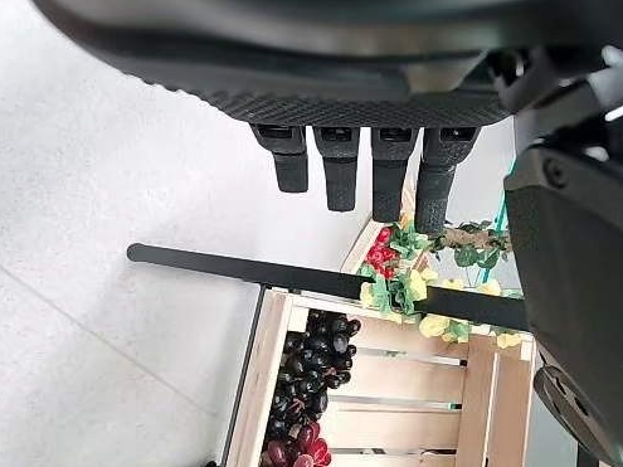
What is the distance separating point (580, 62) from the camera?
0.157ft

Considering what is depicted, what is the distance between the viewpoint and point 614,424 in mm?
64

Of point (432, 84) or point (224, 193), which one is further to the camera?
point (224, 193)

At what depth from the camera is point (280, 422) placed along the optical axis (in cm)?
40.5

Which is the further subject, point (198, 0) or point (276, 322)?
point (276, 322)

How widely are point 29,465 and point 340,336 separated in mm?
514

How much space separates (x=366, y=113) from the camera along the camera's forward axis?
82 millimetres

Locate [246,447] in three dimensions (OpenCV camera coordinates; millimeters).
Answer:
(-61, 205, 371)

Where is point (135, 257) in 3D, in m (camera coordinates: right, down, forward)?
(-0.287, 0.040, 0.672)

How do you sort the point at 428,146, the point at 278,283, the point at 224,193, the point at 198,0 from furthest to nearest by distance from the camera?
the point at 224,193
the point at 278,283
the point at 428,146
the point at 198,0

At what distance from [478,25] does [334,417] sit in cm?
52.9

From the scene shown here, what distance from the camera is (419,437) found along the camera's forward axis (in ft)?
1.713

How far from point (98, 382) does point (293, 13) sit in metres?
0.750

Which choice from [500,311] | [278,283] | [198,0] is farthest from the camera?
[278,283]

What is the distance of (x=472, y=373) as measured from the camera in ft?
1.730

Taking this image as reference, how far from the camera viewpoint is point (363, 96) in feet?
0.214

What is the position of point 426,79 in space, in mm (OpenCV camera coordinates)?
(18, -24, 59)

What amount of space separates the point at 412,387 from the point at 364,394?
2.97 inches

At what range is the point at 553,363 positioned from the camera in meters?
0.075

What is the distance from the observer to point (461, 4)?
0.044 metres

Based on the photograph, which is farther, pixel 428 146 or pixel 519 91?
pixel 428 146

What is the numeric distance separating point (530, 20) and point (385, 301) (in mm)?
347

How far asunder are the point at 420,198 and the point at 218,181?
27.80 inches
